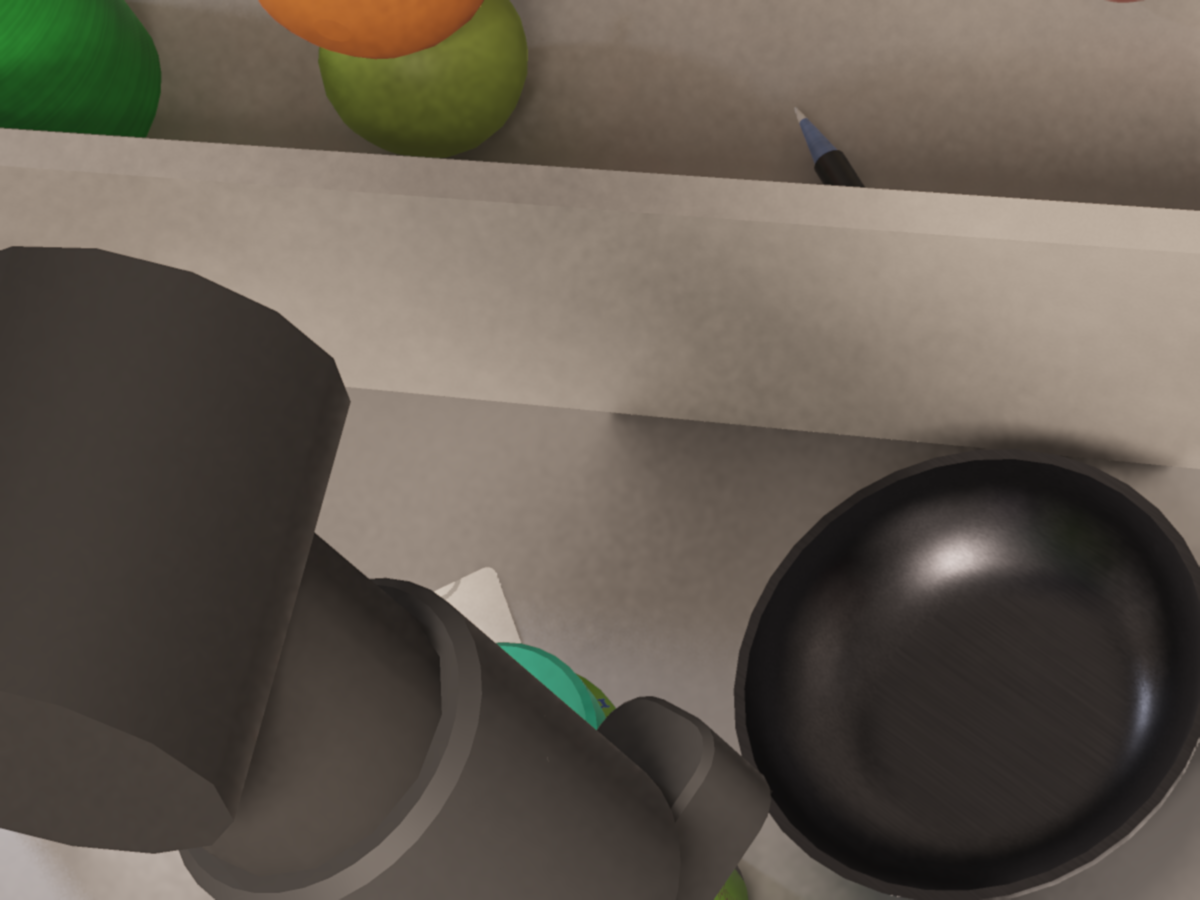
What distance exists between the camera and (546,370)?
3.755ft

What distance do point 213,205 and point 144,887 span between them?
0.644 feet

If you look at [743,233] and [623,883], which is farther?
[743,233]

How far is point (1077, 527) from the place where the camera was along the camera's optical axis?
1.071 meters

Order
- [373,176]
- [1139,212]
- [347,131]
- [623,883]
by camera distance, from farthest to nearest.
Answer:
[347,131] → [373,176] → [1139,212] → [623,883]

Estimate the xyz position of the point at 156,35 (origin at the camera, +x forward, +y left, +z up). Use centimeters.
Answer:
(128.2, 14.3, 13.4)

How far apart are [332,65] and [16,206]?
0.351 feet

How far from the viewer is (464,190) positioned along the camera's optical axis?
3.482 ft

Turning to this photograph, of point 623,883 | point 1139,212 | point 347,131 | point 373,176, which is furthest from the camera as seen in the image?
point 347,131

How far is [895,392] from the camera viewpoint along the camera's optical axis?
3.592 feet

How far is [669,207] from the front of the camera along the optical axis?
1.036 m

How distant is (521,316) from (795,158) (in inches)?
4.37

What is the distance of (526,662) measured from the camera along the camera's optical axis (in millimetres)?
979

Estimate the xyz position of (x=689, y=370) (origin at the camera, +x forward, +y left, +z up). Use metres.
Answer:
(1.118, -0.025, 0.022)

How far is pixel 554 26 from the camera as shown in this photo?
122.9 cm

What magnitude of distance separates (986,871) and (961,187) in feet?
0.715

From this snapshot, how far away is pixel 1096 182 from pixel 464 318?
18.5 cm

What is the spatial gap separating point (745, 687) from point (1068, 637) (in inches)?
3.48

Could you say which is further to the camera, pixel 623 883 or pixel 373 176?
pixel 373 176

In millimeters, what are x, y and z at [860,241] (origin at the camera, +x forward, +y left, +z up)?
(1020, -67, 53)

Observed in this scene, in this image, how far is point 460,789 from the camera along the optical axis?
719 millimetres

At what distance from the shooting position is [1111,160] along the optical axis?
1139mm
